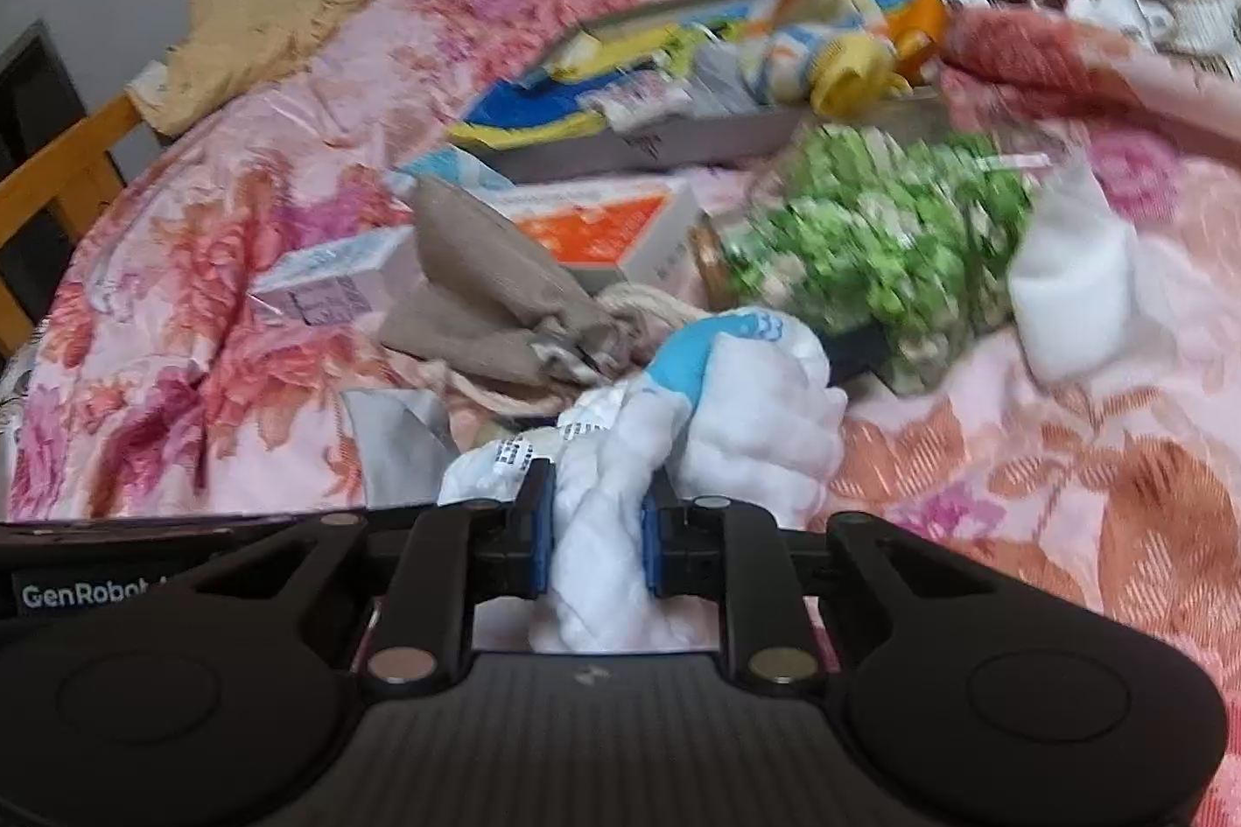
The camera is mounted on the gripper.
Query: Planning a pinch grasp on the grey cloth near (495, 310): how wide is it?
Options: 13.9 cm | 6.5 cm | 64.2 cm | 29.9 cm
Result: 6.5 cm
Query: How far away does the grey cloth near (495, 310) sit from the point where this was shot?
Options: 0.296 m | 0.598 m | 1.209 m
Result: 0.296 m
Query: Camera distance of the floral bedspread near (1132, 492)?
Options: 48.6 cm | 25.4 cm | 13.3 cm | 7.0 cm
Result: 13.3 cm
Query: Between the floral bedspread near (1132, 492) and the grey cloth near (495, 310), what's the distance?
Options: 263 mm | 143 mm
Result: 263 mm
